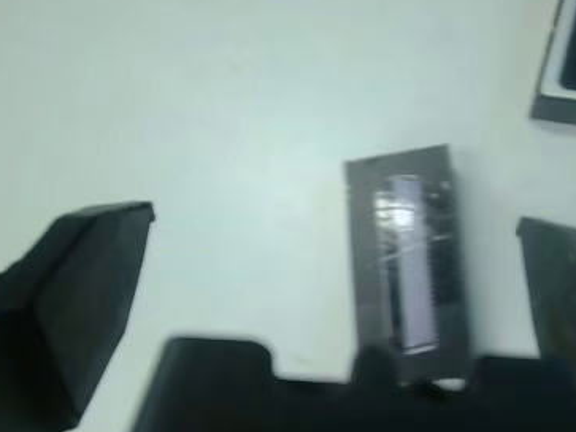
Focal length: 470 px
Estimate the distance between the camera and the surface at column 72, row 8.

15.7 in

Next: the surface at column 107, row 54 or the surface at column 297, row 56, which is closer to the camera?

the surface at column 297, row 56

Please give distance of the surface at column 322, row 262 from the surface at column 72, row 8.

11.7 in

What's the depth of the surface at column 121, row 401 in this frame?

10.8 in

How far from the surface at column 107, row 54 is the surface at column 292, row 243?

8.3 in

Distance of the surface at column 322, row 262 from the lens?

10.4 in

The surface at column 480, row 153 is how far from the camera?

9.9 in

what is distance of the surface at column 292, row 243 to the camera

10.8 in

